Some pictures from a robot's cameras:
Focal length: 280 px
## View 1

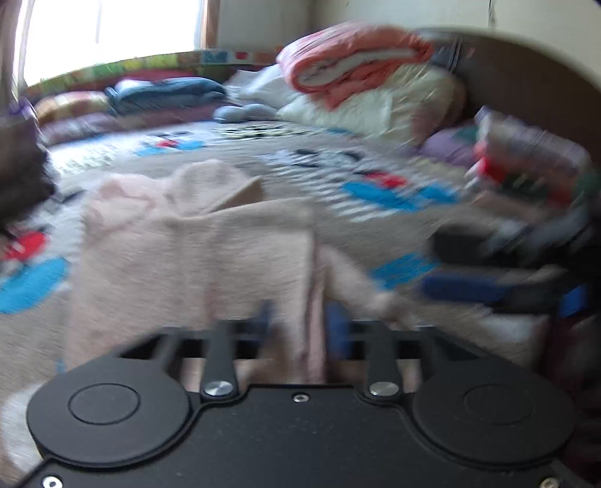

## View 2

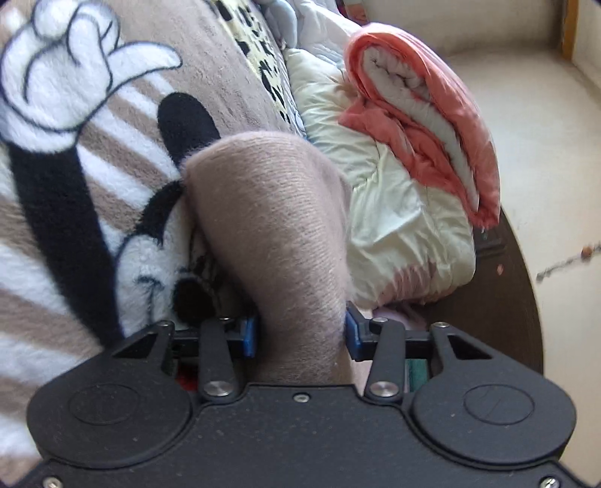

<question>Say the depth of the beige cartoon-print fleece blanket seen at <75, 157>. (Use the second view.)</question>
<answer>Around 2.6 inches.</answer>
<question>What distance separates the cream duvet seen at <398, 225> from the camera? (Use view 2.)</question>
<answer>16.9 inches.</answer>
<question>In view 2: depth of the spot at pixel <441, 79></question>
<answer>The depth is 17.8 inches.</answer>
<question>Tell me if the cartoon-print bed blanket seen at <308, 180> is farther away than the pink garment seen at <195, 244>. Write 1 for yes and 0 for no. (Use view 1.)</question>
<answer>1</answer>
